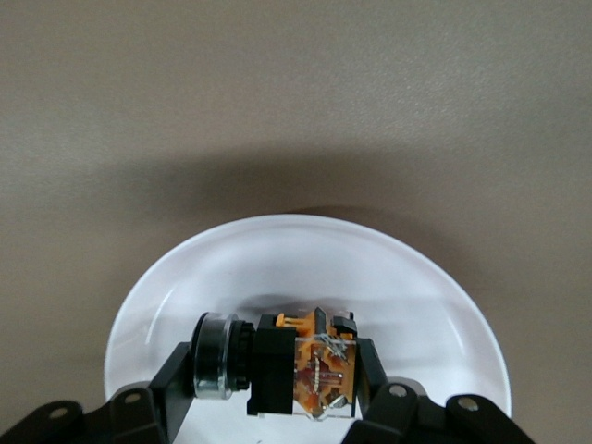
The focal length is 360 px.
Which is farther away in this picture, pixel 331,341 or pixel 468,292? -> Pixel 468,292
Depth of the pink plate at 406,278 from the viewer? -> Roughly 16.1cm
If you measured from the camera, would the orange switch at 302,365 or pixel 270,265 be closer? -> The orange switch at 302,365
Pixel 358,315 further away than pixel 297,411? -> Yep
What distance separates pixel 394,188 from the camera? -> Roughly 16.0cm
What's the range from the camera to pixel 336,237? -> Roughly 16.0cm
